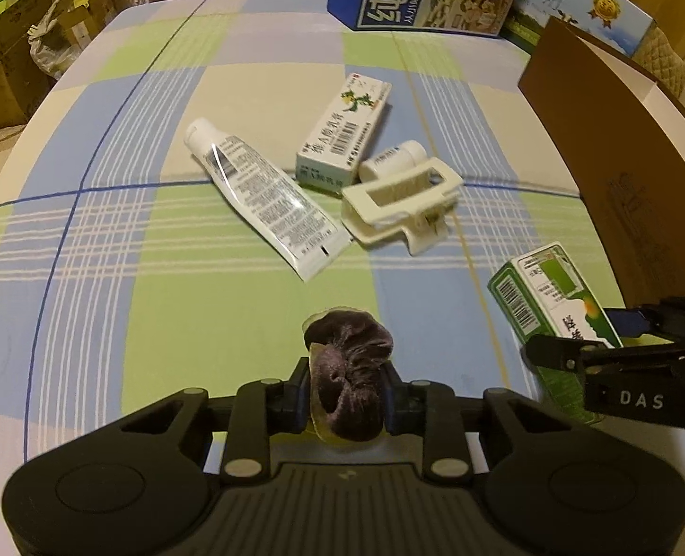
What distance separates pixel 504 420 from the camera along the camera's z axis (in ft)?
0.245

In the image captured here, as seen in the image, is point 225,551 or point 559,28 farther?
point 559,28

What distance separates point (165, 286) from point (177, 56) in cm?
29.4

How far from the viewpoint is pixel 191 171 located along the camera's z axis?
0.235 m

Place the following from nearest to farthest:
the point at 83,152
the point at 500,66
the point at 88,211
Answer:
the point at 88,211
the point at 83,152
the point at 500,66

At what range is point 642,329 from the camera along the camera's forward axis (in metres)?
0.163

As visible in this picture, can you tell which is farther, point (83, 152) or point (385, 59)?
point (385, 59)

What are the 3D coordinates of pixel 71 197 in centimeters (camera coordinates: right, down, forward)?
(-21.1, -6.4, 21.1)

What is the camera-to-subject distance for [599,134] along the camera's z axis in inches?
9.89

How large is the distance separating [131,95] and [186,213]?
0.601 feet

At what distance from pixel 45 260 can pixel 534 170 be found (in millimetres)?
418

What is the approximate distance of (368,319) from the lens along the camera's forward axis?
0.155m

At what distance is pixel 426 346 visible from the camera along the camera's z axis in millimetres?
195

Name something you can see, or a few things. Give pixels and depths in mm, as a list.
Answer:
- white tube [266, 199]: 217 mm
- dark purple velvet scrunchie [349, 384]: 134 mm
- blue milk carton box [422, 2]: 363 mm
- plant drawing [360, 101]: 255 mm
- small white bottle [394, 159]: 232 mm

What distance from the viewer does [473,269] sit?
22.7 centimetres

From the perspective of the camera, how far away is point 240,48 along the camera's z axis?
32.7cm

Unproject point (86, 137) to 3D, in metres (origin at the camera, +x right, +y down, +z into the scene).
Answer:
(-0.232, -0.128, 0.240)

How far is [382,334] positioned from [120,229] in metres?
0.186
